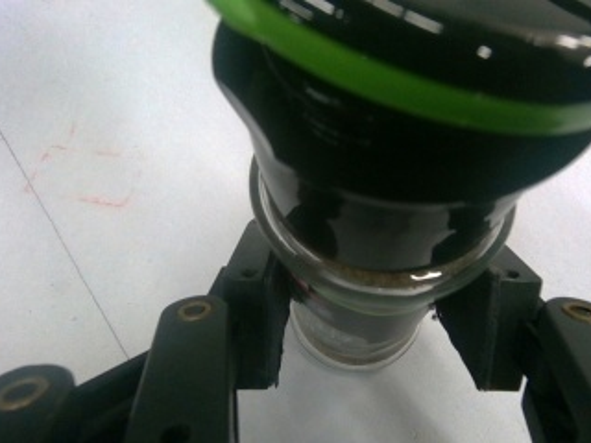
Query: What's the distance to the surface at 104,120 from the camera position (centimeters)? A rough figure will do.
Result: about 18 cm
Query: i need the depth for the surface at 154,141
Answer in centimeters. A rough figure will do.
Result: about 17 cm
Query: How much is the distance from the surface at 2,346 to the surface at 189,23 (centimeters)? A rough figure will do.
Result: about 16 cm
